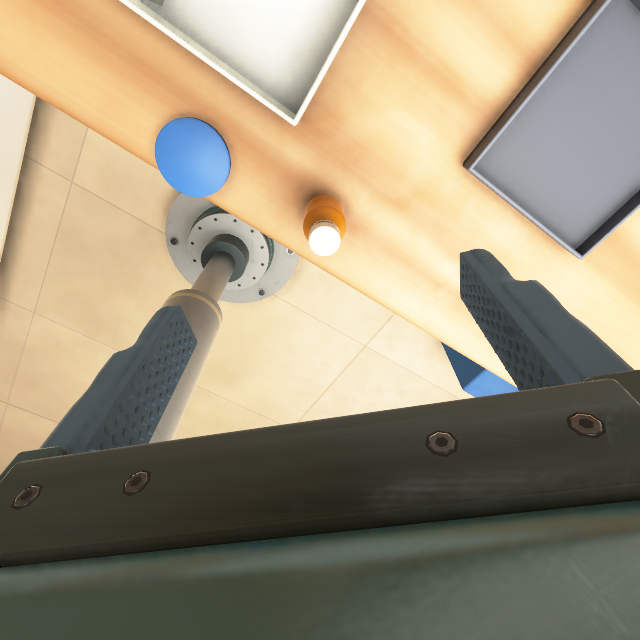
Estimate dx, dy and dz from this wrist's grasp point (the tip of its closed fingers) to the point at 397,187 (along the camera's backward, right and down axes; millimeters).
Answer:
(-125, 58, -90)

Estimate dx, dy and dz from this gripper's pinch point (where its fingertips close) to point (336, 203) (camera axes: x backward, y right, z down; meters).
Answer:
(-0.114, 0.012, -0.075)

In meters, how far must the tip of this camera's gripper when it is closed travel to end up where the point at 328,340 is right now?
1.154

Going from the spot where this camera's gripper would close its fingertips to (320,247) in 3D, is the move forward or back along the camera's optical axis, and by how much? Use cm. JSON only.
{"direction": "forward", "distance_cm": 8.7}

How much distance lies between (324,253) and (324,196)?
0.057m

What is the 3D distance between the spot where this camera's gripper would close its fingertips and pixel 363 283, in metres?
0.172

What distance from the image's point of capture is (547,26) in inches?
8.94

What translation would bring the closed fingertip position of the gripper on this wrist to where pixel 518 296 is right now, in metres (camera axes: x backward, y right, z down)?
(0.046, 0.057, 0.001)

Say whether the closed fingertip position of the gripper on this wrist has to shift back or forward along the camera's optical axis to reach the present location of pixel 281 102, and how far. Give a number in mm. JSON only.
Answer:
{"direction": "forward", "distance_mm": 94}

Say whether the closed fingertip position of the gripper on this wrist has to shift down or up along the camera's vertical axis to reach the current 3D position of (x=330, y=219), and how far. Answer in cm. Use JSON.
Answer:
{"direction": "up", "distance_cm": 5.8}

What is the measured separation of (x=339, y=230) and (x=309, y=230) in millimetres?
20

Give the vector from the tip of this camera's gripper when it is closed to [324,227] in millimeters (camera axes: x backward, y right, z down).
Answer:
(-80, 3, -49)

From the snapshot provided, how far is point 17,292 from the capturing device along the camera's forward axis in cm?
121.5

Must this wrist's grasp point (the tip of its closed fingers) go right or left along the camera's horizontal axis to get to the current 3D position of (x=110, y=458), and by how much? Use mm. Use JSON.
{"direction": "left", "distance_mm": 38}

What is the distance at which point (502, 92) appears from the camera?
0.245 m

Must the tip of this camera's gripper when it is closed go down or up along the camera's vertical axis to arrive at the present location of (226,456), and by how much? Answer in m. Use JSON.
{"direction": "down", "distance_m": 0.031}

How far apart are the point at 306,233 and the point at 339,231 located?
0.026m

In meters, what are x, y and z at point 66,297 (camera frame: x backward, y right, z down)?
(-1.223, -0.822, -0.073)

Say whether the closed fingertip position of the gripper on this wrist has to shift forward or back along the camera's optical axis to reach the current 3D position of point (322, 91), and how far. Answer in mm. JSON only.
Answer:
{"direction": "forward", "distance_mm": 93}

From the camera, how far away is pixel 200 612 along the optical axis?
44 mm
